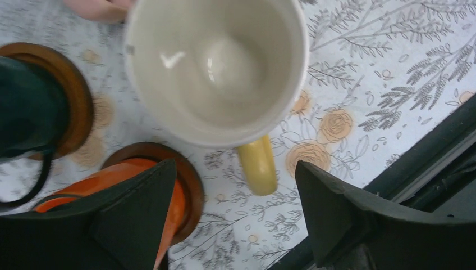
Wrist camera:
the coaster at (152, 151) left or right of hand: left
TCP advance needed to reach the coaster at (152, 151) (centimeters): 5.2
